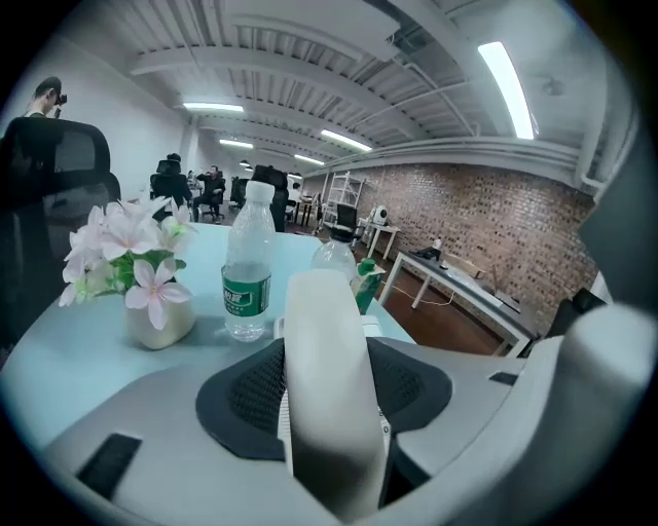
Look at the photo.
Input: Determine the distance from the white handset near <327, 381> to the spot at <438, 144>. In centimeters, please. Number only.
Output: 334.6
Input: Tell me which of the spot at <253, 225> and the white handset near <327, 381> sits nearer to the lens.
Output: white handset near <327, 381>
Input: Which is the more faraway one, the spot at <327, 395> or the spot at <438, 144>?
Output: spot at <438, 144>
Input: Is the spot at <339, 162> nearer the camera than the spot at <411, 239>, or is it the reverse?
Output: spot at <411, 239>
